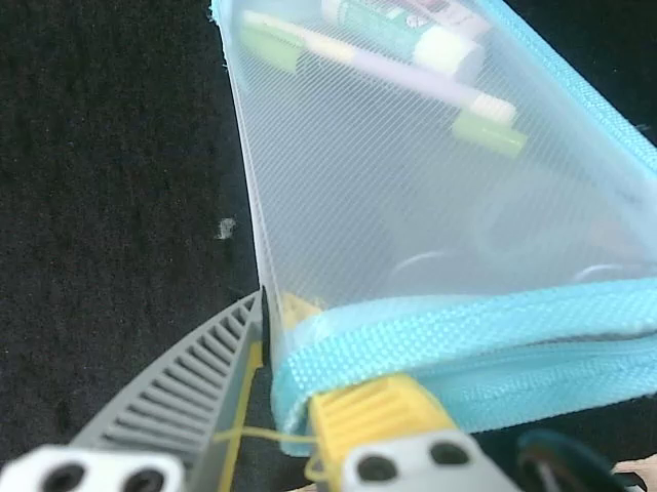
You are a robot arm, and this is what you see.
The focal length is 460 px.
What depth does the camera see the point at (x=119, y=210) at?
(a) 277 mm
(b) 38 mm
(c) 143 mm
(d) 74 mm
(a) 277 mm
What's the camera depth reading for the point at (x=109, y=375)?
(a) 472 mm
(b) 166 mm
(c) 280 mm
(c) 280 mm
What's the distance to the point at (x=118, y=226) from the camera position?
(a) 601 mm
(b) 128 mm
(c) 277 mm
(c) 277 mm
